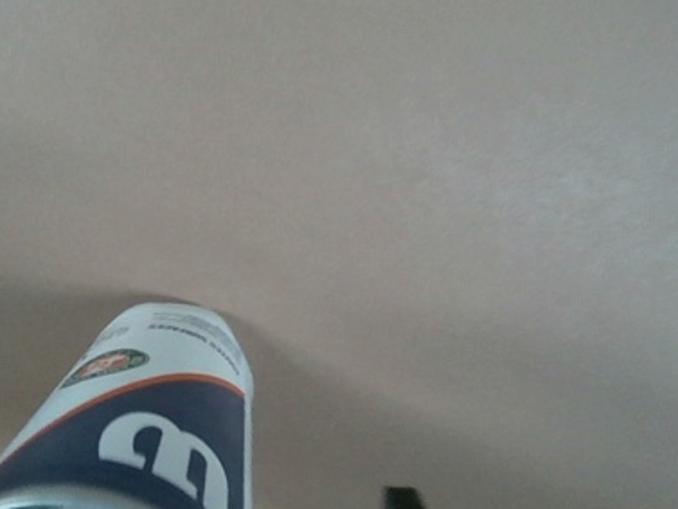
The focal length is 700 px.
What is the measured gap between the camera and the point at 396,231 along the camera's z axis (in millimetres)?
332

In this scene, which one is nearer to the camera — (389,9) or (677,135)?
(389,9)

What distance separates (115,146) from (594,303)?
0.785 feet

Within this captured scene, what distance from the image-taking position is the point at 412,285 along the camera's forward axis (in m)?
0.34

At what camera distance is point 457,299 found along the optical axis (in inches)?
13.44

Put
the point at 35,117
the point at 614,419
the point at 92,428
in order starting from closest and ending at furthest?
the point at 92,428 → the point at 35,117 → the point at 614,419

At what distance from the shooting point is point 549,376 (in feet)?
1.16

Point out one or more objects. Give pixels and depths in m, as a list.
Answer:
- can [151, 437]: 0.145 m

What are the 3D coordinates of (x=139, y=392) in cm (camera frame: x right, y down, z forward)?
(-5.0, 3.4, 16.8)

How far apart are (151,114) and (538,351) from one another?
0.22 m

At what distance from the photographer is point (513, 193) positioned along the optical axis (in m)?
0.34

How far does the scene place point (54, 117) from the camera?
302 millimetres

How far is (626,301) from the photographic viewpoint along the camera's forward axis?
35.4cm

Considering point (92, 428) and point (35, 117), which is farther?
point (35, 117)

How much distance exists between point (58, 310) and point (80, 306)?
1.0 centimetres

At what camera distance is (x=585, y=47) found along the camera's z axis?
0.34 m

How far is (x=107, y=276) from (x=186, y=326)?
0.258ft

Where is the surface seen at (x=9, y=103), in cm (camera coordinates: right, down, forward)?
(-14.7, -6.8, 29.8)
